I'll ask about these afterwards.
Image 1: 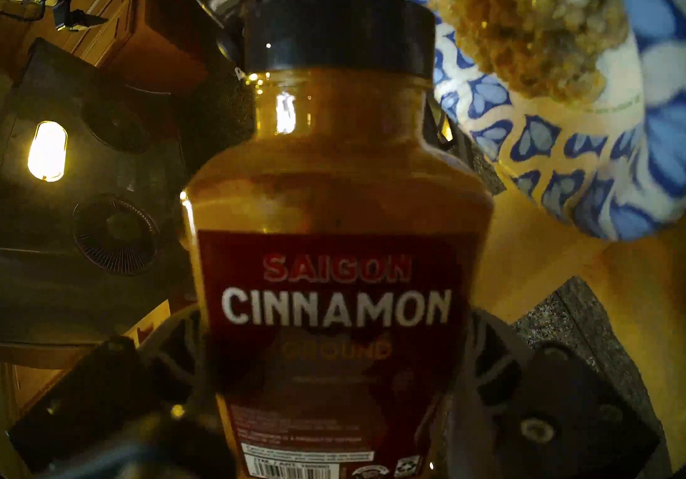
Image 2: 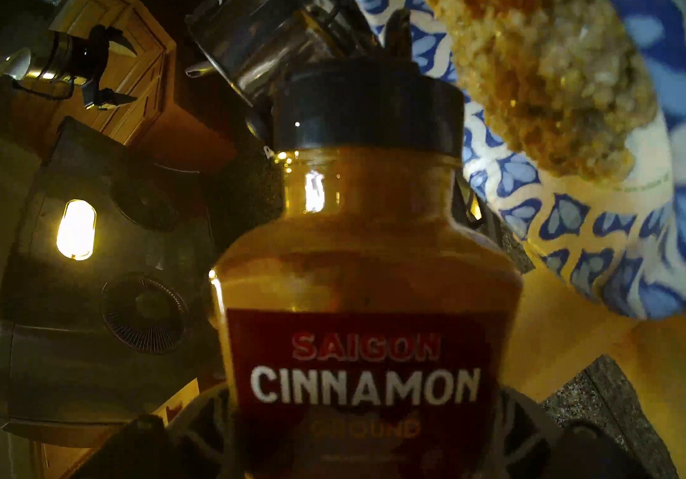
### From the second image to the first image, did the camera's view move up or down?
down

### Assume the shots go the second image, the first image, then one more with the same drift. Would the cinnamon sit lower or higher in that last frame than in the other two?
higher

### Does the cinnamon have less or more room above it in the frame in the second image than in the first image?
more

